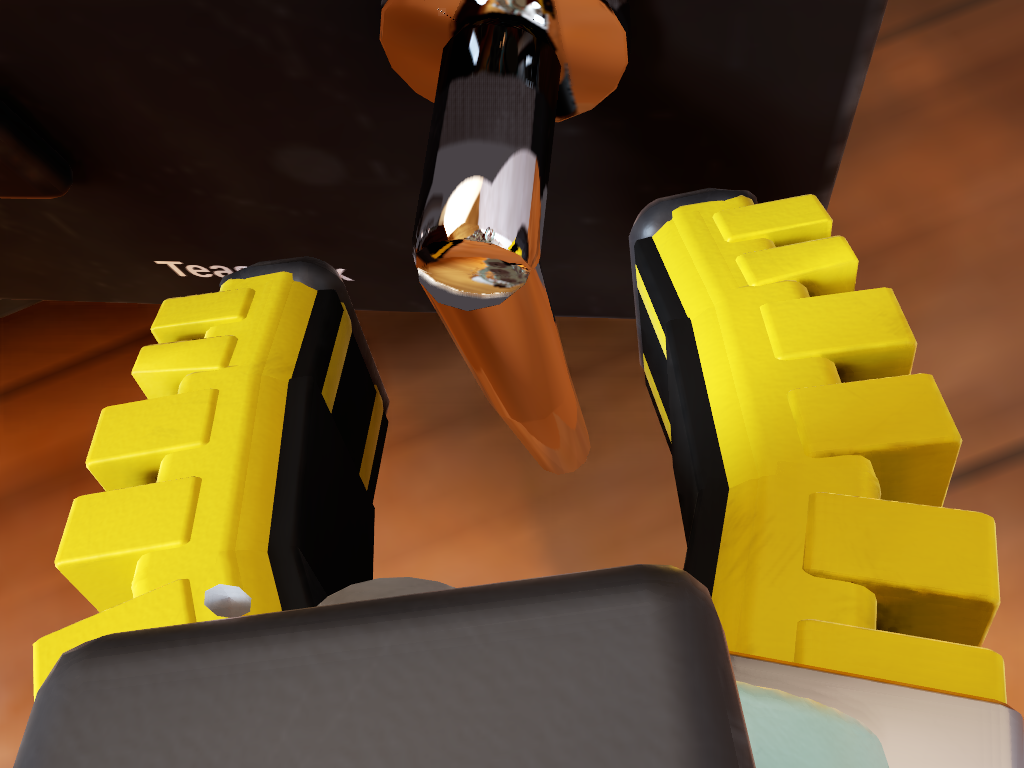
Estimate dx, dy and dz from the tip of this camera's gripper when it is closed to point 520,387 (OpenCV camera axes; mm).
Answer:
(3, 4, 29)

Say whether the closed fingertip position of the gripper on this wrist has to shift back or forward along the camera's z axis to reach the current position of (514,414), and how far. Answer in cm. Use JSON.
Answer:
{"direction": "forward", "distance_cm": 4.2}

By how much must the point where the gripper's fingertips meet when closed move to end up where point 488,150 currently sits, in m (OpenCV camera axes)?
(-0.002, -0.029, -0.002)

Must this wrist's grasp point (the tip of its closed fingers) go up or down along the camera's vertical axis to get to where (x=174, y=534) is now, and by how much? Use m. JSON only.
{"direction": "down", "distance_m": 0.019}

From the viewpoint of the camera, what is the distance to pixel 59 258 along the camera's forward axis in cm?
25.4

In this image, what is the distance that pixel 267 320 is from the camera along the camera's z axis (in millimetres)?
118

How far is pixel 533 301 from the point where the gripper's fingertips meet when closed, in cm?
1.2

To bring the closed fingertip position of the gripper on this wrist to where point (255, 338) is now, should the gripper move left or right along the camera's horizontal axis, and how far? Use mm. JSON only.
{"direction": "left", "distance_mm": 31}

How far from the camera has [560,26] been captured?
0.14 meters

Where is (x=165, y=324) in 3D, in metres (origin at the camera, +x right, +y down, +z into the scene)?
(-0.046, -0.008, 0.121)

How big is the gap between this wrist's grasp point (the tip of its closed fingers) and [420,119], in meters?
0.07

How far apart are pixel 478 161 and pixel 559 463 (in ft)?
0.34

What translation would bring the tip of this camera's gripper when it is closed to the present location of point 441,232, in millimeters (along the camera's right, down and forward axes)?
(-8, -17, -5)

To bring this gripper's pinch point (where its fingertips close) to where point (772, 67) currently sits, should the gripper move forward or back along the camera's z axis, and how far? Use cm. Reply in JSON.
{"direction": "forward", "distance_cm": 2.0}

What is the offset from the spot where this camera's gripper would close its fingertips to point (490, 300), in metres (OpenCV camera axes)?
(-0.002, -0.009, 0.000)

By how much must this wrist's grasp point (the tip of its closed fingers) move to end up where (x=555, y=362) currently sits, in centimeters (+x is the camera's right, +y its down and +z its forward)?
(0.9, 0.0, 3.1)

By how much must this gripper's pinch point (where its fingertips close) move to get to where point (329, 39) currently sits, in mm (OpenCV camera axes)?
(-30, -55, 25)

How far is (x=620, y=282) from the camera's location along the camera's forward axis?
23.0 cm
